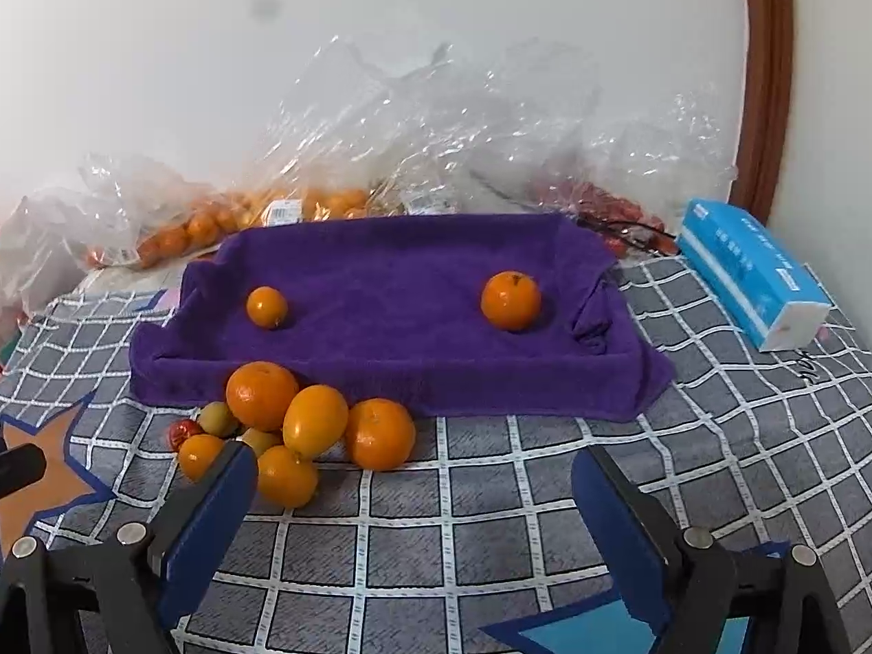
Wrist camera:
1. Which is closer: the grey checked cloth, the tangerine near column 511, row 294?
The grey checked cloth.
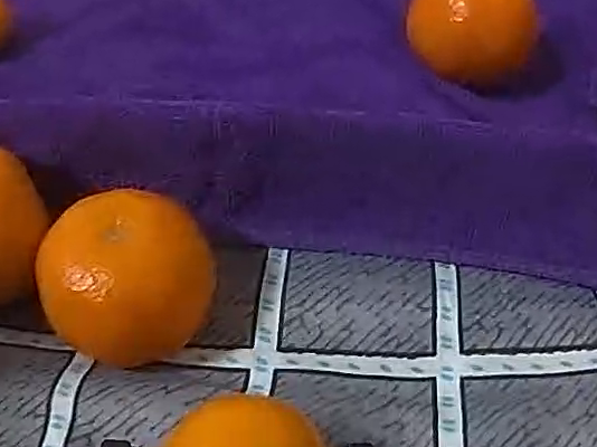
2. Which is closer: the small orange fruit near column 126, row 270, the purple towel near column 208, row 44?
The small orange fruit.
